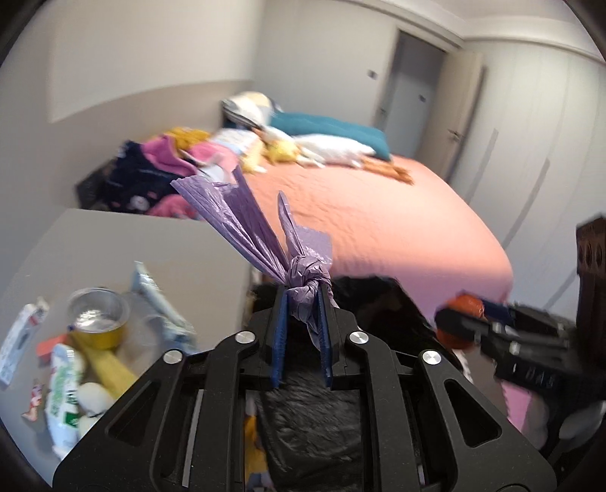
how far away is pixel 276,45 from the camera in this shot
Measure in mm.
That's 1965 millimeters.
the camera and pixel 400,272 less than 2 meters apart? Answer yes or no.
Yes
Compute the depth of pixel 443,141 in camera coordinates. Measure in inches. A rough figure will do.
About 91 inches.
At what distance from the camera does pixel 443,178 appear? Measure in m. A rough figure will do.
2.34 meters or so.
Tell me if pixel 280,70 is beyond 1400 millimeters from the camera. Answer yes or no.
Yes
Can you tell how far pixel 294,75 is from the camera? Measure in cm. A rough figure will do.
Its depth is about 222 centimeters.
